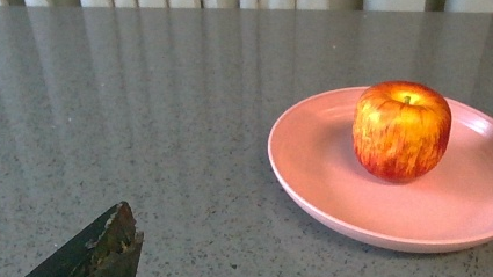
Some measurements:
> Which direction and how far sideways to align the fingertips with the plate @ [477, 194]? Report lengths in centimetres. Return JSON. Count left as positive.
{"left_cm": -13.4}
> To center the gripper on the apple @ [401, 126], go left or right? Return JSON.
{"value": "right"}
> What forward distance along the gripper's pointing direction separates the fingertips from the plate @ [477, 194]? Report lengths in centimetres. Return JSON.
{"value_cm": 18.0}
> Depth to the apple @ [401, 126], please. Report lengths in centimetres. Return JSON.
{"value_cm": 30.7}
